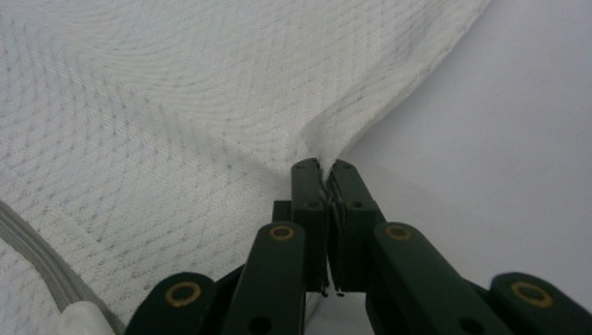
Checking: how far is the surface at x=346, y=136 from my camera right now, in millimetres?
Looks like 112 mm.
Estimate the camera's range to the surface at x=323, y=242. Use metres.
Somewhere near 0.078 m.
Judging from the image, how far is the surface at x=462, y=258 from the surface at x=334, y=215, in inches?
Straight line: 2.5 in.
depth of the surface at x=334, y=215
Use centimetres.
About 8.1 cm from the camera.
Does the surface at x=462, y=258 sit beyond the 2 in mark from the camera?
yes
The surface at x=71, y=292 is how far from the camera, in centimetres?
9.8 cm from the camera.
